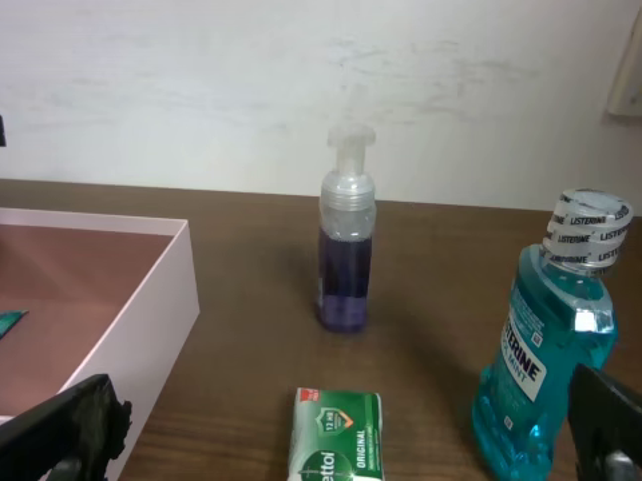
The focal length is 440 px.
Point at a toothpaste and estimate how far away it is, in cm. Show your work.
Position in the image: (336, 441)
Opposite edges: (293, 434), (380, 434)
Apparent size = 380 - 293 = 87 px
True size ~ 5.0 cm
Distance from the camera = focal length * true size / apparent size = 440 * 5.0 / 87 = 25.3 cm
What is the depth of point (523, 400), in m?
0.23
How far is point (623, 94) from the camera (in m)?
0.55
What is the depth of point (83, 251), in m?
0.36
